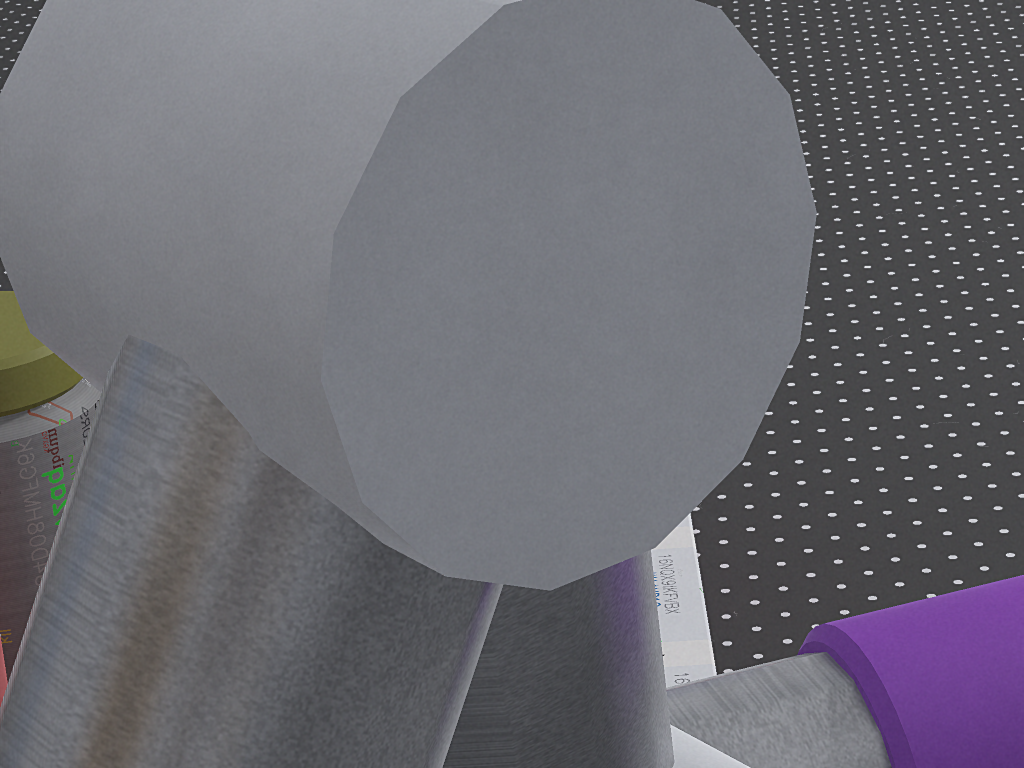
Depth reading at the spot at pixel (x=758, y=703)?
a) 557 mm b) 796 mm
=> a)
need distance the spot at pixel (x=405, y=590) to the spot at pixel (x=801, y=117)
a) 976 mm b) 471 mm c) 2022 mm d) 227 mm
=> a)
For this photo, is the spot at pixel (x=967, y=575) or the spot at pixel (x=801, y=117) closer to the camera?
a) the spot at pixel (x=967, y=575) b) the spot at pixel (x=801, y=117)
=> a)
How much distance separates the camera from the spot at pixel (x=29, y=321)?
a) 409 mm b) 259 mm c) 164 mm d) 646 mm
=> a)
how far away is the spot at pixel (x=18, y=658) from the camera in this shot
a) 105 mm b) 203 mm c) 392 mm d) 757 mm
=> c)
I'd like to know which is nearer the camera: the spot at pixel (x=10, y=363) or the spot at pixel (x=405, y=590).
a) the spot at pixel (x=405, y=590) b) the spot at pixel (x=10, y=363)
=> a)
